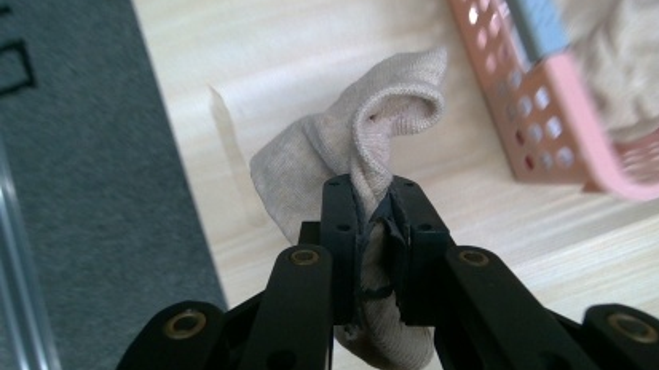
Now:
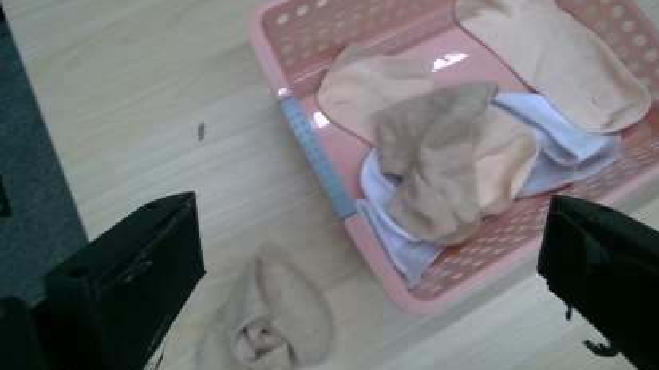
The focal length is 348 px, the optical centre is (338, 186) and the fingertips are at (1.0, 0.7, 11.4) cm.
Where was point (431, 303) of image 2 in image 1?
[649, 190]
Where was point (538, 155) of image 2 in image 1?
out of view
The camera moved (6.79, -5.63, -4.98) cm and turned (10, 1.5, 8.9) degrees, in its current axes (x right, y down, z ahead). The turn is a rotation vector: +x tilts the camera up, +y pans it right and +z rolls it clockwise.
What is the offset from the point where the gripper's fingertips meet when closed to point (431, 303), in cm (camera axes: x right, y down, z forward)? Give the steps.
In image 1: (649, 190)
Lens distortion: small
Corrected for the turn = (649, 190) rotated by (-10, -1.5, -8.9) degrees = (636, 203)
Parallax in x = 636 - 431 = 205 px
Pixels from centre = 636 - 338 = 298 px
Depth = (focal length × move right - pixels from centre × move ahead) / parallax = (348 × 6.79 - 298 × (-4.98)) / 205 = (2362.92 - (-1484.04)) / 205 = 3846.96 / 205 = 18.8 cm
Right of the camera = (x - centre x) × depth / focal length = (431 - 338) × 18.8 / 348 = 5.0 cm
Down from the camera = (y - centre y) × depth / focal length = (303 - 186) × 18.8 / 348 = 6.3 cm
From the fingertips = (right, down, depth) - fingertips = (5.0, 6.3, 18.8) - (1.0, 0.7, 11.4) = (4.0, 5.6, 7.4) cm
Would the fingertips close on that exact spot? no
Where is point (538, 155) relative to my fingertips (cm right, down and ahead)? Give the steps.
In image 1: out of view, so can't triangulate
Depth by eye ≈ 27.7 cm
Right of the camera ≈ 16.1 cm
Down from the camera ≈ -2.5 cm
From the fingertips = (right, down, depth) - fingertips = (16.1, -2.5, 27.7) - (1.0, 0.7, 11.4) = (15.1, -3.2, 16.3) cm
Would the fingertips close on that exact spot? no
